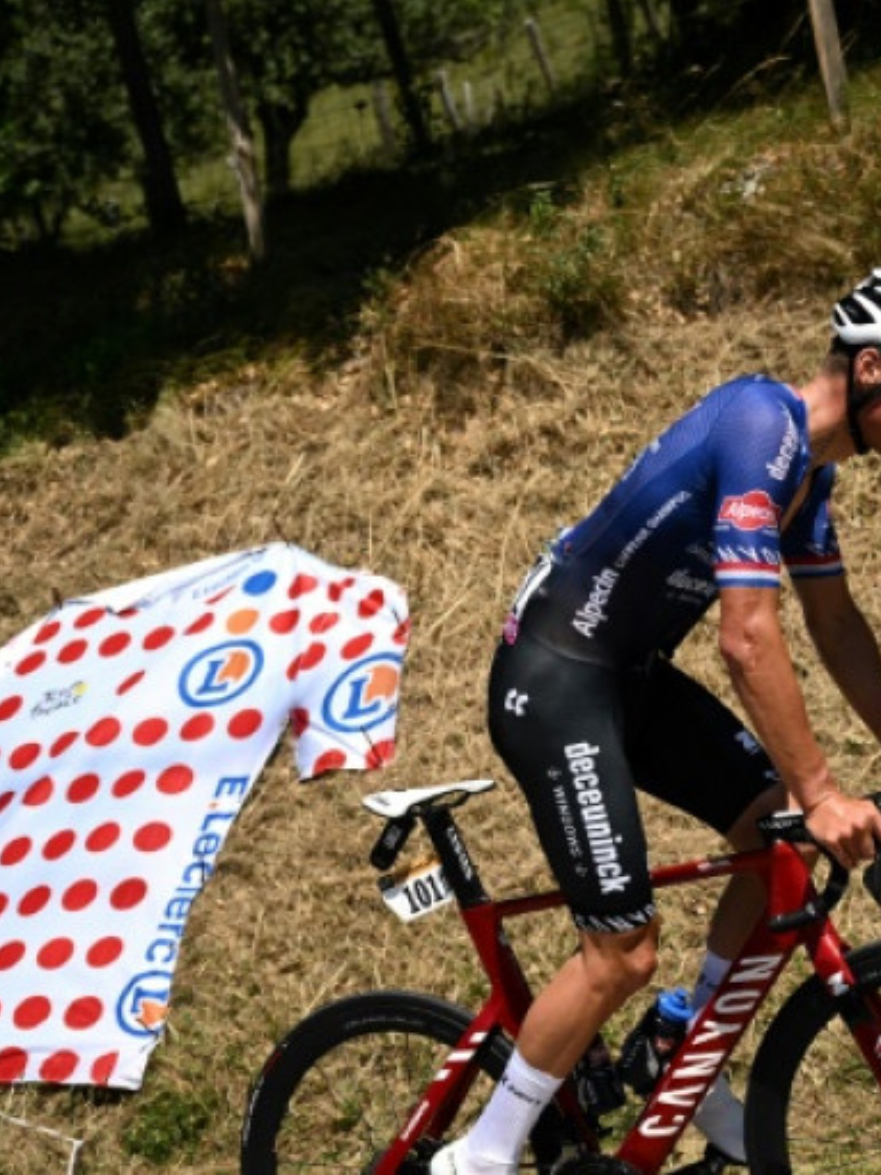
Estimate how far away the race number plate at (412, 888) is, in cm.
505.1
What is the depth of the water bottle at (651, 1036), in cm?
499.2
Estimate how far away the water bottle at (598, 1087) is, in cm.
502.7
